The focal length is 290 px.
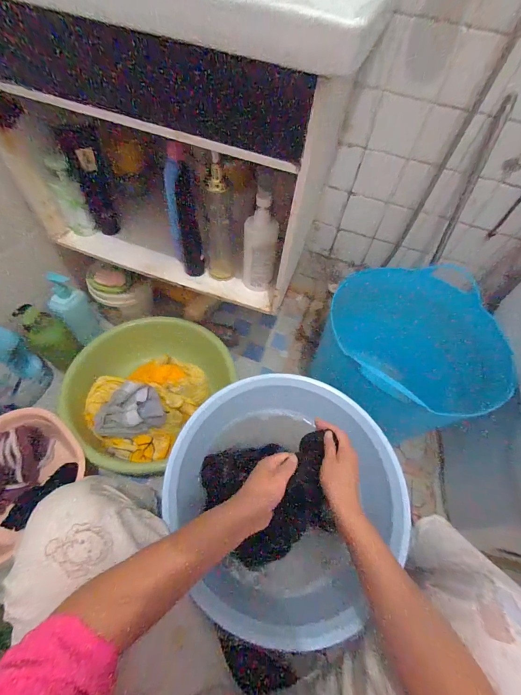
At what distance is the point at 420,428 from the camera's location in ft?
2.673

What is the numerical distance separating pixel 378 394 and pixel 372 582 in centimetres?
59.8

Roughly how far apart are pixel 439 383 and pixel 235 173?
0.724 metres

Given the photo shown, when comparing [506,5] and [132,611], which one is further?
[506,5]

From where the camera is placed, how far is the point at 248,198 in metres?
0.517

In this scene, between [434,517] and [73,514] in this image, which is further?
[434,517]

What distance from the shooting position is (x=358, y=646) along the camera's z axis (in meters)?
0.357

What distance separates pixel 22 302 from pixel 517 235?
1.246 m

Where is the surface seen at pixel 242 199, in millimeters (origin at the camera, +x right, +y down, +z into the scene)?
(-32, -270, 523)

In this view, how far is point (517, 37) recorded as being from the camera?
491 mm

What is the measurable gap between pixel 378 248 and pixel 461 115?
0.329 m

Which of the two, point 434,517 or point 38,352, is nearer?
point 434,517

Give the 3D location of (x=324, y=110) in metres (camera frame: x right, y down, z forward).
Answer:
(0.153, -0.566, 0.687)

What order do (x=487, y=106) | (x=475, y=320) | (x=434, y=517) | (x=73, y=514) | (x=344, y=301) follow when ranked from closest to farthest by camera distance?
(x=73, y=514)
(x=434, y=517)
(x=487, y=106)
(x=475, y=320)
(x=344, y=301)

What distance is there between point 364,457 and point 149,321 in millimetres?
653

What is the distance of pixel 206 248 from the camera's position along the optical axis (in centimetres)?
62.4

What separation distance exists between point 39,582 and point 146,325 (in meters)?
0.630

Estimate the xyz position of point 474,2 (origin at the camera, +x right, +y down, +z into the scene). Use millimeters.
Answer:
(369, -594, 496)

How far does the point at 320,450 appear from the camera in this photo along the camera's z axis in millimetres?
436

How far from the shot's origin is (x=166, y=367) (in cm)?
79.1

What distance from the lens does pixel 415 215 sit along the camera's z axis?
748 millimetres

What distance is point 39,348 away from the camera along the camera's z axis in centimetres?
74.4

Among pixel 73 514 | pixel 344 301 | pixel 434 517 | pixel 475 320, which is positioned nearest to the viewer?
pixel 73 514
